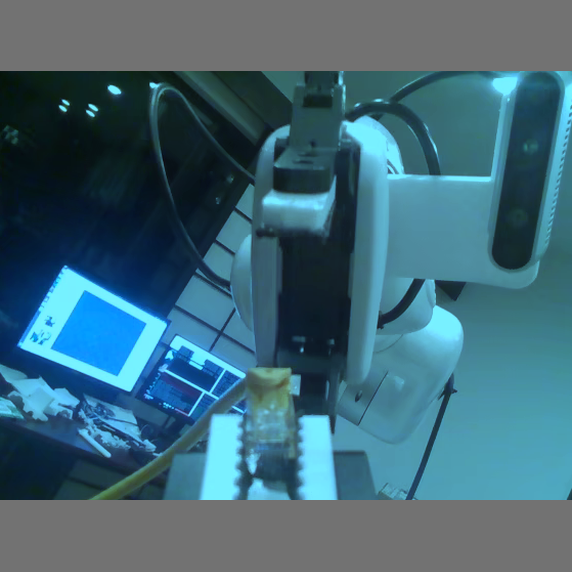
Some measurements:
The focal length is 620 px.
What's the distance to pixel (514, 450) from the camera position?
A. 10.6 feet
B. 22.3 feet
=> A
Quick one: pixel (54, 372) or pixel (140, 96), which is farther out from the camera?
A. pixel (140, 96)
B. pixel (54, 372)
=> A
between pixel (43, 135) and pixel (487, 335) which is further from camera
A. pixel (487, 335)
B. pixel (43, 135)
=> A
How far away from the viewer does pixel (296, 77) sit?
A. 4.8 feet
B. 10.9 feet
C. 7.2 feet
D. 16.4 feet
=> B
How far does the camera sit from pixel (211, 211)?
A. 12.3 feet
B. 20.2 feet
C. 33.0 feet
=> A
